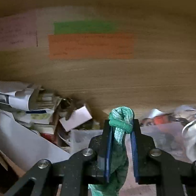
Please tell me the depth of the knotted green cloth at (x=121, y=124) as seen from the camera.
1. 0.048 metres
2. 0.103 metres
2

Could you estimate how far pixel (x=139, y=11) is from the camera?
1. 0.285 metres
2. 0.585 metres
1

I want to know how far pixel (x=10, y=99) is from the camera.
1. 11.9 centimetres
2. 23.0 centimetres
2

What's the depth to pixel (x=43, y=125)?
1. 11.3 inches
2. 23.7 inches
1

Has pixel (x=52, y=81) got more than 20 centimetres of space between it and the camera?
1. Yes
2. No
1

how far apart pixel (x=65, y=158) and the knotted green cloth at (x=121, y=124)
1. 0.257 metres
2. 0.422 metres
1

